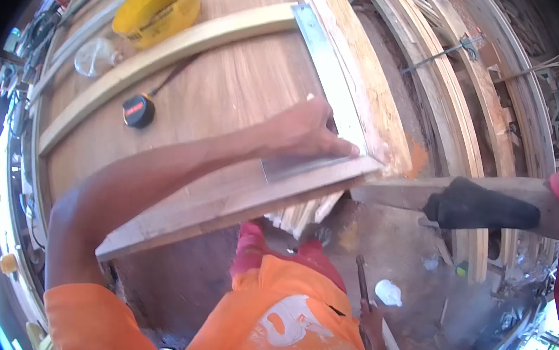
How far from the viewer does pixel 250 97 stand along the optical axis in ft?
1.121

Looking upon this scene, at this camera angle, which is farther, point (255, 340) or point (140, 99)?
point (140, 99)

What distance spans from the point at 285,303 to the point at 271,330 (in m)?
0.083

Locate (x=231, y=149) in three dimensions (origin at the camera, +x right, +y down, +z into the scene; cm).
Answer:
(-4.6, -2.5, 20.3)

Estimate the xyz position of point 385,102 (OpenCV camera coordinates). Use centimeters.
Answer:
(19.4, -14.0, 35.4)

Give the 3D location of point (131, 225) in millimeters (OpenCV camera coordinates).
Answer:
(-246, 74, 288)

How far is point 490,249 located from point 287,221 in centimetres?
213.6

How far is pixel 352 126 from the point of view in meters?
0.303

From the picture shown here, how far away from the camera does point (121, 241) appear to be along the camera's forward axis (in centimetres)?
28.1

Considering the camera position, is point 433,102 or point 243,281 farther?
point 433,102

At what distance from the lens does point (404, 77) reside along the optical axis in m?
1.484

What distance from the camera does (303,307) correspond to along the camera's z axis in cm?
34.5

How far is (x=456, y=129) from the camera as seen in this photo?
1025mm

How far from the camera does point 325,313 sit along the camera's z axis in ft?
1.135

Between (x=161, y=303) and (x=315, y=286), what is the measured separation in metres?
1.675

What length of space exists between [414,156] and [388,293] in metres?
1.089

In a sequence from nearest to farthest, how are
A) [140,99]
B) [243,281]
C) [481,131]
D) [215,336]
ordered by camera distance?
[215,336], [140,99], [243,281], [481,131]

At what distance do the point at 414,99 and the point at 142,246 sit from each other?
6.313 feet

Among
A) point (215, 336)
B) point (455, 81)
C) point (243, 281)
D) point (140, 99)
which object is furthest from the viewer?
point (455, 81)

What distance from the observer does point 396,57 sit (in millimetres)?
1516

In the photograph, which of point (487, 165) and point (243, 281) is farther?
point (487, 165)

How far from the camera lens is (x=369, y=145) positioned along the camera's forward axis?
0.302 m

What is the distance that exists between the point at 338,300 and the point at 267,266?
0.189 meters
